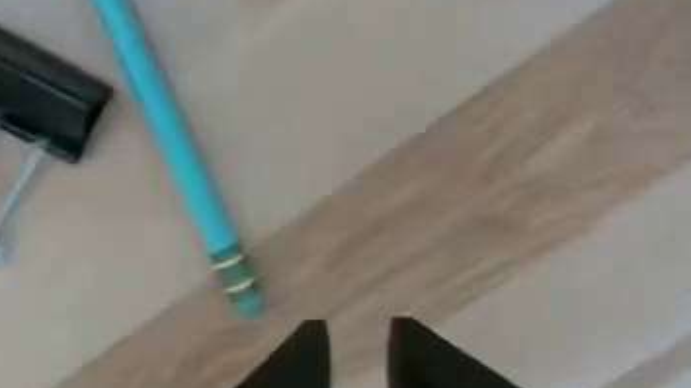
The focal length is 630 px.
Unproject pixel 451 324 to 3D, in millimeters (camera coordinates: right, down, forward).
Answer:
(28, 35, 169)

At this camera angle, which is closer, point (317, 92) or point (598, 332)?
point (317, 92)

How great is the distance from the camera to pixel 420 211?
162 millimetres

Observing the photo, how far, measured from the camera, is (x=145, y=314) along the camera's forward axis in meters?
0.16

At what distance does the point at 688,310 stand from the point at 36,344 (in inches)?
6.92

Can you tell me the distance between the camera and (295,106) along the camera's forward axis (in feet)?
0.50

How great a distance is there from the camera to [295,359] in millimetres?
85

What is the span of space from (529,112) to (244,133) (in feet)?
0.23

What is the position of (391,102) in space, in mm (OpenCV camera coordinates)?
(11, -22, 155)

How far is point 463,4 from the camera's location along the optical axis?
15.1 centimetres

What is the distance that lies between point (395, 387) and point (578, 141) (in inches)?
3.65

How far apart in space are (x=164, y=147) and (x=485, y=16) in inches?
3.20

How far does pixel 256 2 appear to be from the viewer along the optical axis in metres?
0.15

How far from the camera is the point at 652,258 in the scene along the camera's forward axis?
0.17m

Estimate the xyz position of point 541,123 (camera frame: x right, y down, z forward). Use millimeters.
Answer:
(48, -17, 159)

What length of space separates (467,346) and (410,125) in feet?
0.20

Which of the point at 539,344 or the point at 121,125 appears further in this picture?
the point at 539,344

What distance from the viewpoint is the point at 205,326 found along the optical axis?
0.537 ft

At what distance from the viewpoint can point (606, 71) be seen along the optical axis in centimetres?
15.8

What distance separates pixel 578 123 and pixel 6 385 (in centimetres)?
16.4
